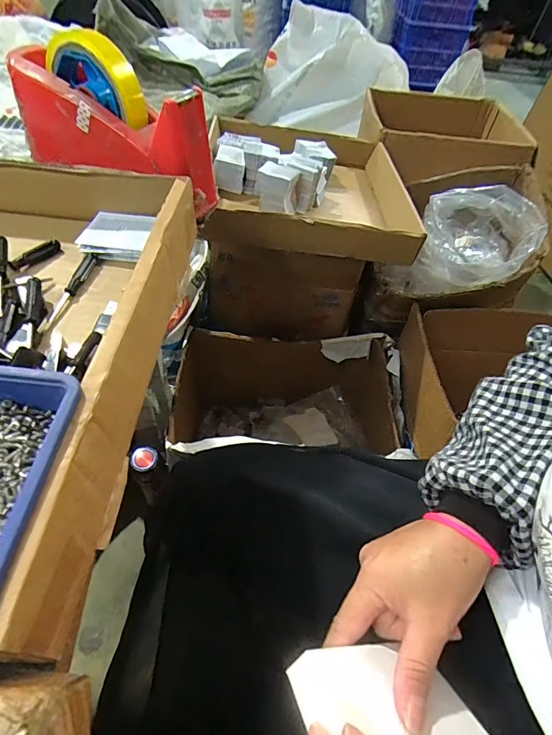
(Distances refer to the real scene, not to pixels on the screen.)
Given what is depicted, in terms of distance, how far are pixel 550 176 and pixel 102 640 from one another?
1.996m

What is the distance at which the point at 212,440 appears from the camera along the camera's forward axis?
0.670 m

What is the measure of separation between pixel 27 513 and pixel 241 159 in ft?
2.257

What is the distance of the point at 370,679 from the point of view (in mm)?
226

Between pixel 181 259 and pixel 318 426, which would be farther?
pixel 318 426

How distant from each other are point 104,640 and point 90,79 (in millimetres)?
918

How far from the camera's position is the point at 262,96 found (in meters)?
1.221

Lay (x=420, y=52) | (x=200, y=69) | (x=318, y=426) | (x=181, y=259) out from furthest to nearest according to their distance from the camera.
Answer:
(x=420, y=52), (x=200, y=69), (x=318, y=426), (x=181, y=259)

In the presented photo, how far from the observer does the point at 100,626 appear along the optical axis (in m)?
0.812

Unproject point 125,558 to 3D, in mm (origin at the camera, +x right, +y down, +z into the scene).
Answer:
(-335, 427, 884)

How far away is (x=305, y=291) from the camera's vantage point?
79.4 centimetres

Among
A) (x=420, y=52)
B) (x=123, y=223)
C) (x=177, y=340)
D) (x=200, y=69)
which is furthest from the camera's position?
(x=420, y=52)

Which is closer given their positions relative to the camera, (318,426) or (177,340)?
(177,340)

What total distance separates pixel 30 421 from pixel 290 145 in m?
0.823

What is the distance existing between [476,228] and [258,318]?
484 mm

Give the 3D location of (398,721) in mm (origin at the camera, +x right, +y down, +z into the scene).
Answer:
(66, 191, 214)

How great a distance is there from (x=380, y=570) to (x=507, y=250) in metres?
0.741

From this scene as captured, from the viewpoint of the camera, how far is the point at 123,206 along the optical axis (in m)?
0.366

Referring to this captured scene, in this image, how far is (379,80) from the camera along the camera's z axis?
123.4cm

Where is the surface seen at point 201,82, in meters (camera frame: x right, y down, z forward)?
(-0.218, -0.832, 1.155)

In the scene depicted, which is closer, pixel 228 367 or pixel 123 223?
pixel 123 223

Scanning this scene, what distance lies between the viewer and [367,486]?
1.353 feet

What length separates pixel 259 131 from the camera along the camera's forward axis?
81.0 centimetres
